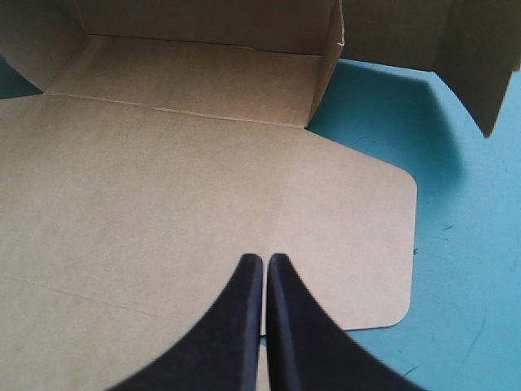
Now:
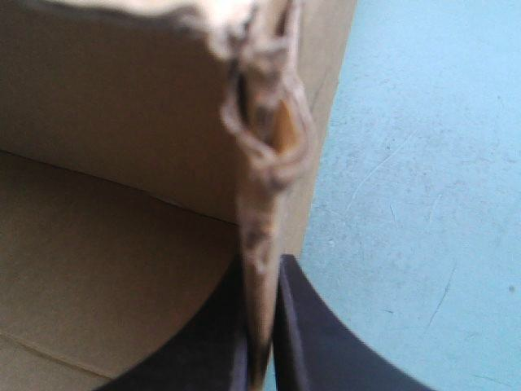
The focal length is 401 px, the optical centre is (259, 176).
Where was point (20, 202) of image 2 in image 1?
[157, 56]
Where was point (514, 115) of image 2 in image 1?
out of view
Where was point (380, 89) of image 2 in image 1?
out of view
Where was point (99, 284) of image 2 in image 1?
[209, 88]
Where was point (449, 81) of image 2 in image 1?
out of view
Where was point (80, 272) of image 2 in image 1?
[198, 84]
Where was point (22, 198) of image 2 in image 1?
[158, 54]
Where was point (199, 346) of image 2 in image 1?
on the gripper
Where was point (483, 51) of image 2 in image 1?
out of view
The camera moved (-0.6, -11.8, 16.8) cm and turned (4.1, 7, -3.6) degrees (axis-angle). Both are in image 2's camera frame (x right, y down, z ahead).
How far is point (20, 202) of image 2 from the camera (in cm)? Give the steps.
Match in image 1: (157, 56)
Lens distortion: small
With the camera's turn undone = (157, 56) rotated by (-4.1, -7, 3.6) degrees = (113, 75)
Shift in y = 75 - 202 = -127 px
Pixels from centre = 75 - 176 = -101 px
Depth = (focal length * move down - pixels from centre * move ahead) / shift = (401 * (-11.8) - (-101) * 16.8) / (-127) = (-4731.8 - (-1696.8)) / (-127) = -3035 / (-127) = 23.9 cm
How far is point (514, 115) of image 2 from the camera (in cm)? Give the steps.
Match in image 1: out of view, so can't triangulate
Depth by eye: about 32.3 cm
